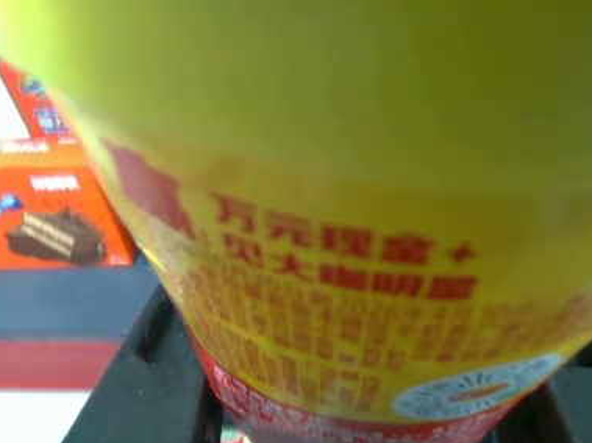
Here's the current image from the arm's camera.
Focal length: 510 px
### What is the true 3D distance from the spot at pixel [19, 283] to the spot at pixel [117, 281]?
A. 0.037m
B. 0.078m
B.

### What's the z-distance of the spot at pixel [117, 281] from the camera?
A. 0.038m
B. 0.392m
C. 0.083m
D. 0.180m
B.

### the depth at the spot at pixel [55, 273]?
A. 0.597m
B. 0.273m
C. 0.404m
C.

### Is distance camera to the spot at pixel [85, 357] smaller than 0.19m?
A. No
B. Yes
A.

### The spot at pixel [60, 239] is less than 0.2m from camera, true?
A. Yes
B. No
B.

